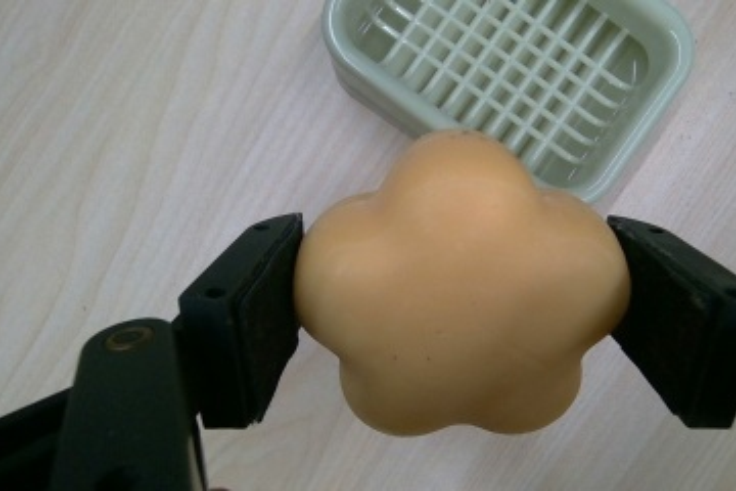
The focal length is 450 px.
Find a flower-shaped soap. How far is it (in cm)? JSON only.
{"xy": [463, 279], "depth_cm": 6.9}
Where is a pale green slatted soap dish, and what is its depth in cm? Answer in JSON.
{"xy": [557, 74], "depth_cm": 17.6}
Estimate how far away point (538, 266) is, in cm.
7.0
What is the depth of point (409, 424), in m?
0.077
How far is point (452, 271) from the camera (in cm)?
6.9
